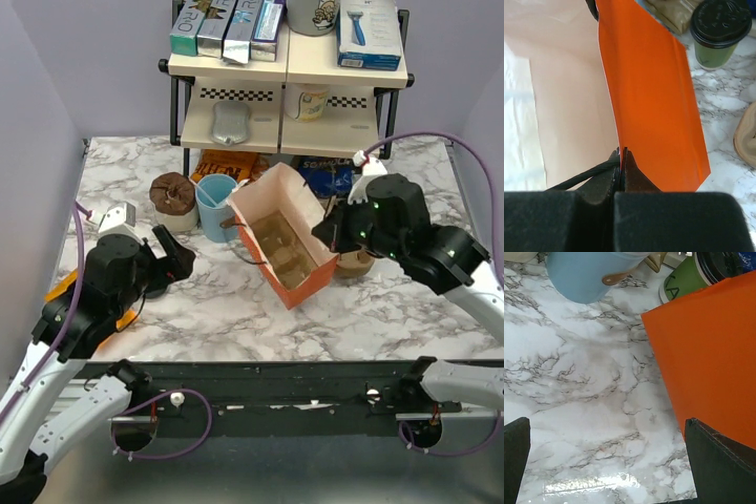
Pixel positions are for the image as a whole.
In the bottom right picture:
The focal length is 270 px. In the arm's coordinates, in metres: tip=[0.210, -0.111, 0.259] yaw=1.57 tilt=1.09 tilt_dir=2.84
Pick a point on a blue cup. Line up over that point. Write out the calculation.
Blue cup: at (583, 256)
Going straight down, the gripper lands at: (525, 426)
Offset right in the picture ≈ 0.040 m
Offset up in the picture ≈ 0.202 m
Picture right, in the arm's axes = (cos(yaw), sin(yaw)) = (cos(1.57), sin(1.57)) = (0.001, 1.000)
Picture up, in the arm's axes = (-sin(yaw), cos(yaw)) = (-1.000, 0.001)
Move = offset right × picture right + offset up × picture up = 0.040 × (0.001, 1.000) + 0.202 × (-1.000, 0.001) = (-0.202, 0.040) m
Goal = tip + move = (0.210, -0.111) + (-0.202, 0.040) = (0.008, -0.071) m
Distance to move = √((-0.202)² + 0.040²) = 0.206 m
Lined up to begin with (within 0.02 m)? 0.206 ≥ 0.02, so no
